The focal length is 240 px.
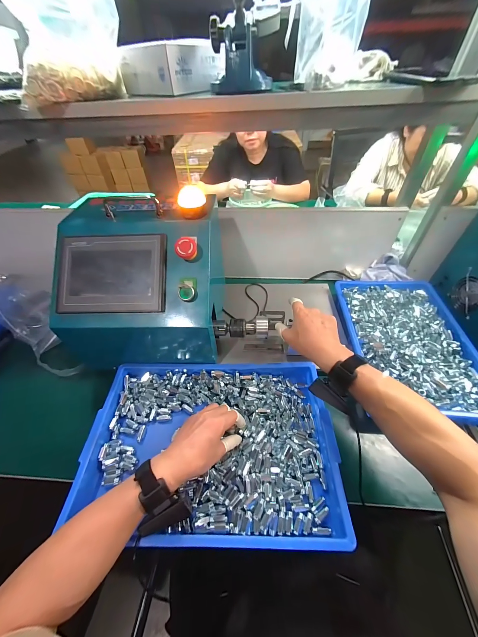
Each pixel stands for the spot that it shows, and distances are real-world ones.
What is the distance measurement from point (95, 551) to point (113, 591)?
0.800m

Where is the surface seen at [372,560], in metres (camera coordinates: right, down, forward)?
(0.243, 0.440, 0.431)

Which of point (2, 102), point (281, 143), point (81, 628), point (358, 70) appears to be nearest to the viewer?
point (2, 102)

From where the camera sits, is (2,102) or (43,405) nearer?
(2,102)

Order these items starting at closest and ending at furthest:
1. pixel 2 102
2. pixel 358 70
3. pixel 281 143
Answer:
pixel 2 102, pixel 358 70, pixel 281 143

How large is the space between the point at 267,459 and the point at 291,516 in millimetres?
83

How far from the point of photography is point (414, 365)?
482mm

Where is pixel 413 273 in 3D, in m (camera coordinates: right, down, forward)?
(0.516, -0.134, 0.702)

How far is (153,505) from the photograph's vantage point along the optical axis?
12.26 inches

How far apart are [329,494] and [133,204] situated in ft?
2.159

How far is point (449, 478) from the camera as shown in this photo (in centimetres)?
27.7

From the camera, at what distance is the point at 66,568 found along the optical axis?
265 millimetres

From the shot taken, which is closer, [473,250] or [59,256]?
[59,256]

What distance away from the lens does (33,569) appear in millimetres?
267

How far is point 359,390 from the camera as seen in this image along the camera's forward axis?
1.176 feet

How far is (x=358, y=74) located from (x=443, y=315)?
1.794ft

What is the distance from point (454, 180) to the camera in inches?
21.20

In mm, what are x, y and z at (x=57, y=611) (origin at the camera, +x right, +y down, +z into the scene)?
(-200, 323, 262)

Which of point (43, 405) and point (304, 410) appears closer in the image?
point (304, 410)

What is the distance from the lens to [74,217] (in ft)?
1.564

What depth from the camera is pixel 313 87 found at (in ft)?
1.330

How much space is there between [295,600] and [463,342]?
0.609m

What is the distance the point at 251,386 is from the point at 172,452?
206 millimetres
